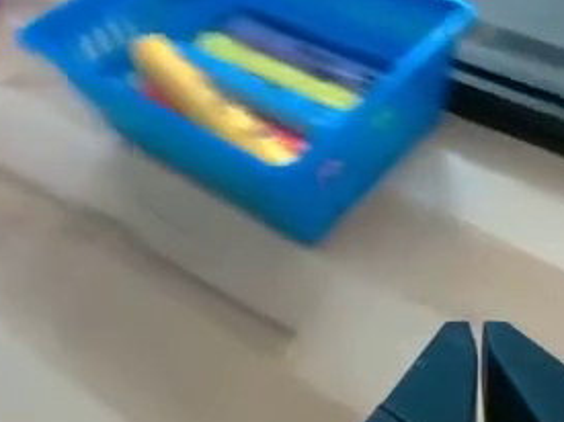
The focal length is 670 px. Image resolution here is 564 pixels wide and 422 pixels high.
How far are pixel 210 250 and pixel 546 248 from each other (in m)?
0.138

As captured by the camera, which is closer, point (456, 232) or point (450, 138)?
point (456, 232)

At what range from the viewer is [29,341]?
10.90 inches

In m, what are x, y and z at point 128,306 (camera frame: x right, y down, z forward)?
(-0.059, 0.038, 0.281)

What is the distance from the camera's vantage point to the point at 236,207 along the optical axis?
290 mm

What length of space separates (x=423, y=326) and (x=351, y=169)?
67mm

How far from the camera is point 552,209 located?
26.7cm

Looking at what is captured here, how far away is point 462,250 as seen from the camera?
0.865 ft

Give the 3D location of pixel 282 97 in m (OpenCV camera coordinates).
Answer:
(0.001, -0.049, 0.301)

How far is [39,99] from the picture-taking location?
1.204ft

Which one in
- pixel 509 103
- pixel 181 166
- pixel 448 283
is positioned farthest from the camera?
pixel 181 166

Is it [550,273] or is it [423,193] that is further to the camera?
[423,193]

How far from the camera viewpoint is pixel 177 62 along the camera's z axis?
0.304m

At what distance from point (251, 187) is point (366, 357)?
7.6cm

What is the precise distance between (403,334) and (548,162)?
10.6 centimetres

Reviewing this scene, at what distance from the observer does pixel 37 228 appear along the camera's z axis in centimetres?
30.6

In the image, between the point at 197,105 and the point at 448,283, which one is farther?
the point at 197,105

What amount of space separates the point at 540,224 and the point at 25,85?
10.58 inches

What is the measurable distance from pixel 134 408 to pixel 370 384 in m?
0.084

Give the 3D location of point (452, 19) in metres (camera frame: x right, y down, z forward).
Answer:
(0.067, -0.076, 0.259)

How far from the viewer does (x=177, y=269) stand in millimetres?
287

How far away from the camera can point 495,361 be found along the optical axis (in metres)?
0.085

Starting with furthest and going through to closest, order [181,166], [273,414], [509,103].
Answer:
[181,166] → [509,103] → [273,414]
